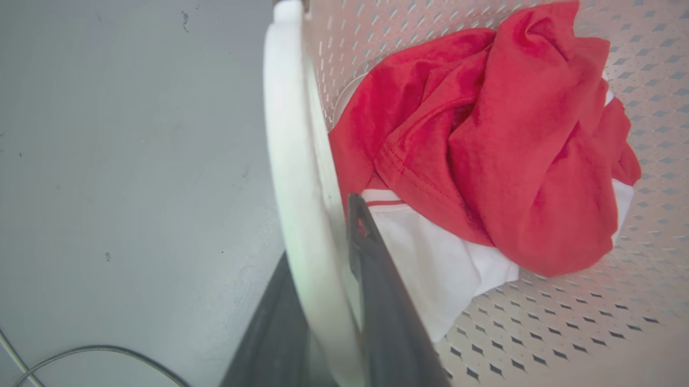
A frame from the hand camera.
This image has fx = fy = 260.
What's the depth to pixel <64, 42>?
approximately 404 millimetres
